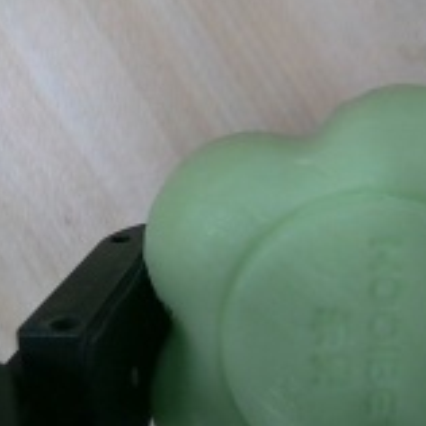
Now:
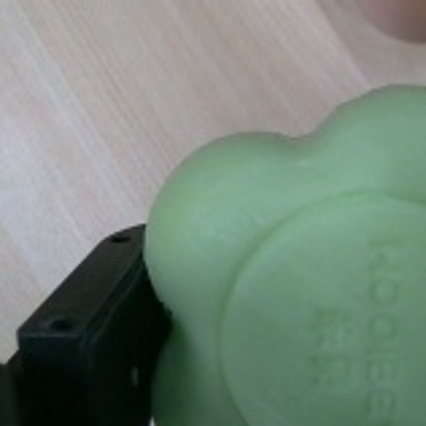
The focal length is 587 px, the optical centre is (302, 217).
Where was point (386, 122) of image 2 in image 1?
moved
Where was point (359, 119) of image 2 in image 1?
moved
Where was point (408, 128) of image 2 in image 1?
moved
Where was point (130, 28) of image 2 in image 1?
out of view
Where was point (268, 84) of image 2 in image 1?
out of view
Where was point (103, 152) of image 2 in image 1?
out of view
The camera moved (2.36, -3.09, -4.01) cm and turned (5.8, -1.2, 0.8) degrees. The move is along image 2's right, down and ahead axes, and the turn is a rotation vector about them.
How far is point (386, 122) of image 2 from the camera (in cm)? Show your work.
Match in image 1: it moved, so can't triangulate
Depth ≈ 7.1 cm
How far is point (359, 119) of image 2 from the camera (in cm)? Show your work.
Match in image 1: it moved, so can't triangulate
Depth ≈ 7.3 cm
